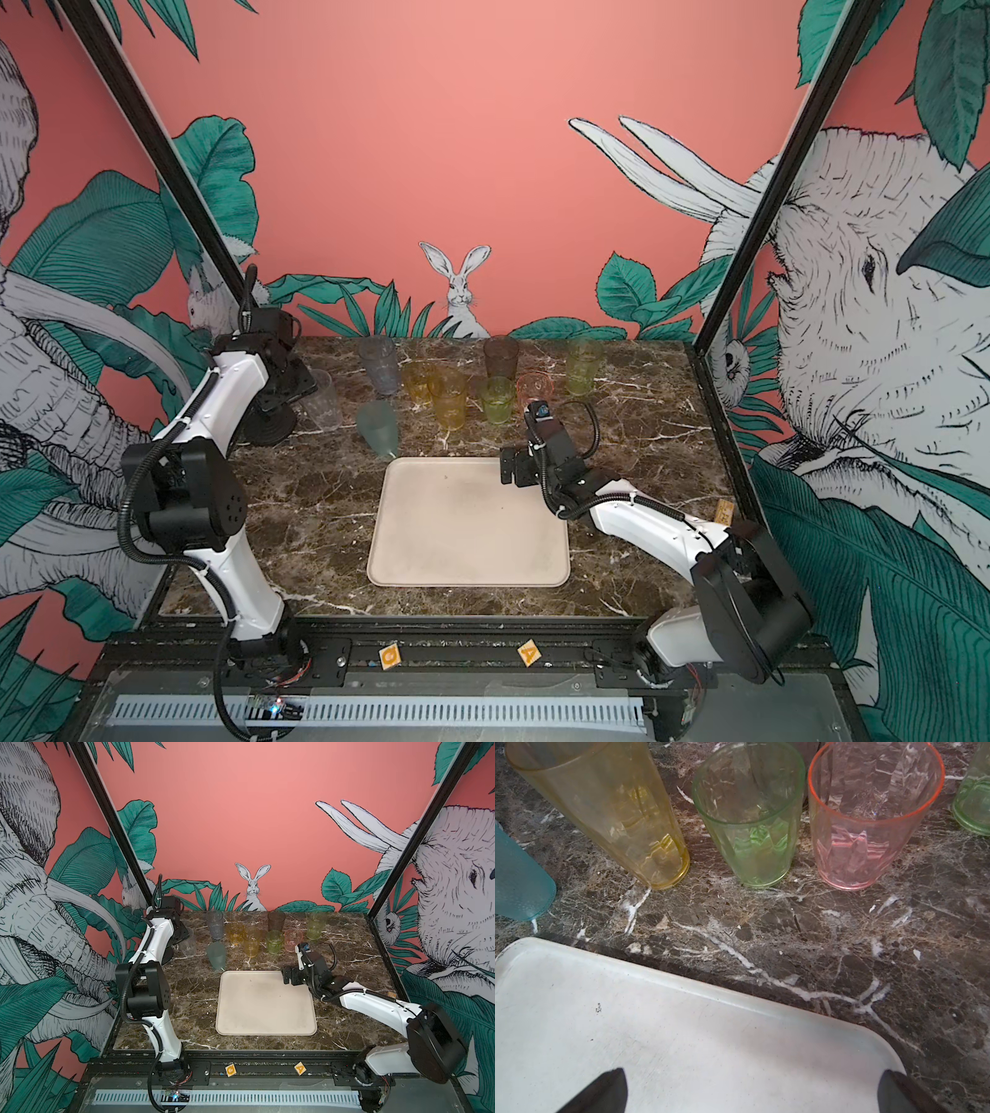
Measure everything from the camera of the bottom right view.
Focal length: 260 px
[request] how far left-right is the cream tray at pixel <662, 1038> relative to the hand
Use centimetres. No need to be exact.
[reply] left: 7 centimetres
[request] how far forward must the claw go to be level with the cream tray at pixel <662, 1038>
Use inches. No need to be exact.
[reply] 4 inches
